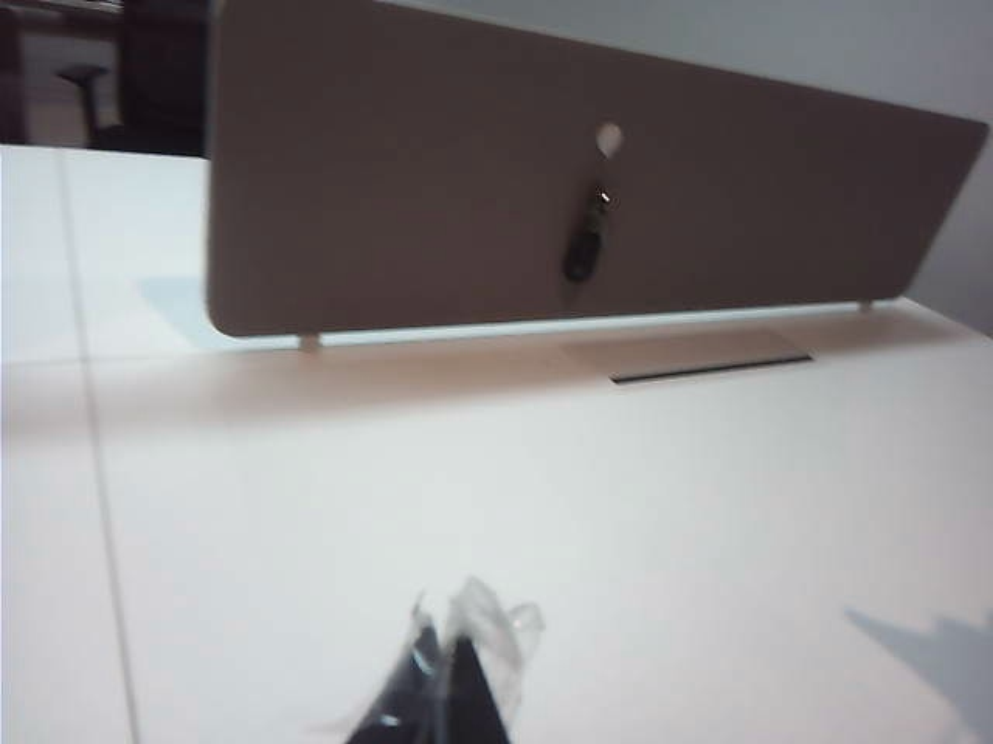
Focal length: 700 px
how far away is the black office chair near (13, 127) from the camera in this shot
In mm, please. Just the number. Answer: 2812
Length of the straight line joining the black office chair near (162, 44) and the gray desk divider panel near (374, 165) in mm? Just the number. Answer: 2374
